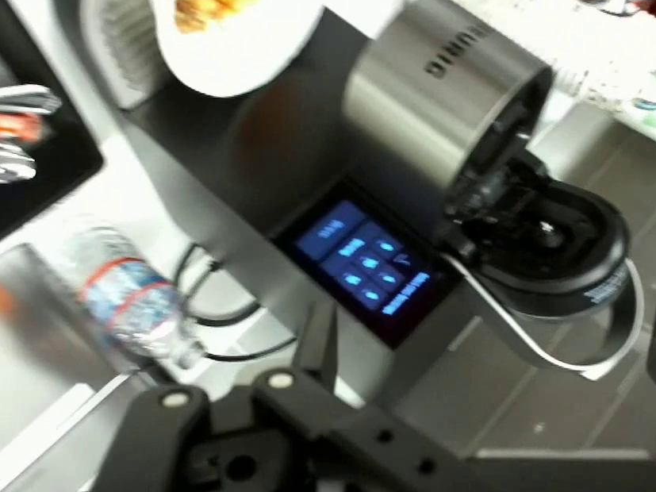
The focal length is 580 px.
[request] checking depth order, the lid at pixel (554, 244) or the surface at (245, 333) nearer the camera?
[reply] The lid at pixel (554, 244) is in front.
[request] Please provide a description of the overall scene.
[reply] The photo shows a tilted, somewhat blurry view of a Keurig coffee maker with its top open and a lit touchscreen. A clear plastic bottle and dark cables lie nearby, and a white container with orange-colored contents is visible near the top. Dark gripper parts extend into view along the bottom edge.
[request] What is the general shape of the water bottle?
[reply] The bottle is roughly cylindrical and narrows toward its neck.
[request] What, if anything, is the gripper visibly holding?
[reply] Nothing that can be seen.
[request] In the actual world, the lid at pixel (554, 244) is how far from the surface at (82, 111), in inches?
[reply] Estimated: 14.2 in.
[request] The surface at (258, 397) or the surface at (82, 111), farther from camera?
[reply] The surface at (82, 111) is the farther one.
